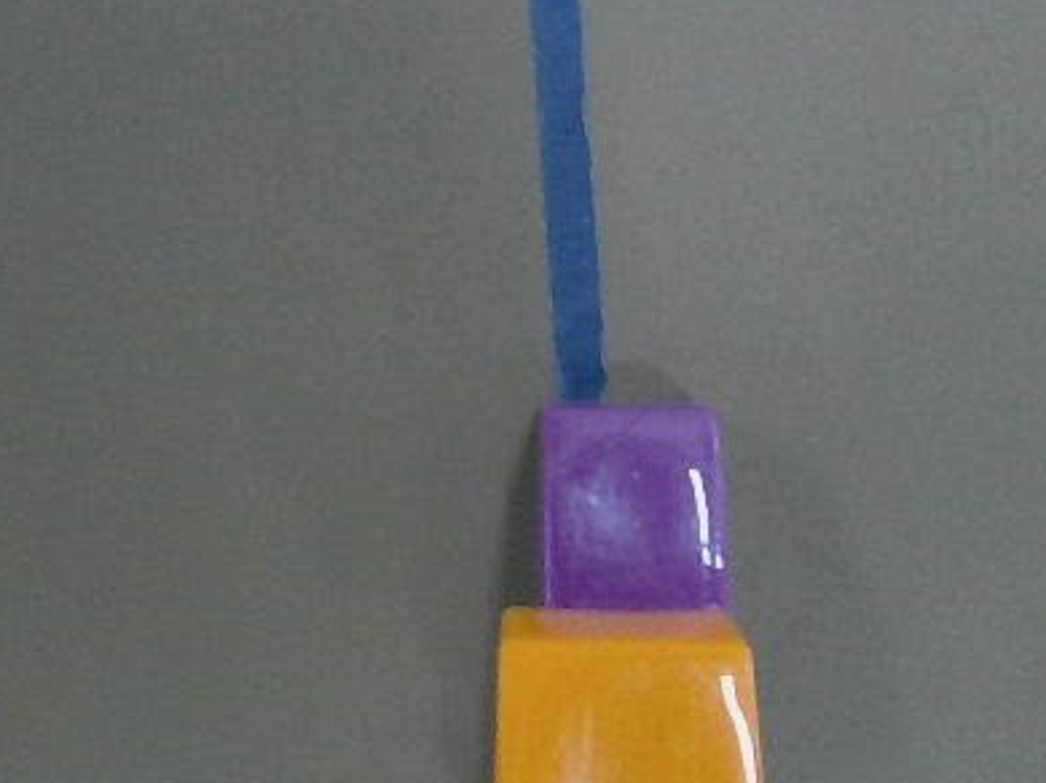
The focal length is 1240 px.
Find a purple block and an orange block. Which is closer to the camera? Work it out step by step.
Purple block: pixel (631, 518), depth ≈ 21.1 cm
Orange block: pixel (631, 762), depth ≈ 15.2 cm
Comparison: 15.2 < 21.1
Answer: orange block
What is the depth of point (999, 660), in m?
0.235
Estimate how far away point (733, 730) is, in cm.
15.4
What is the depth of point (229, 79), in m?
0.237
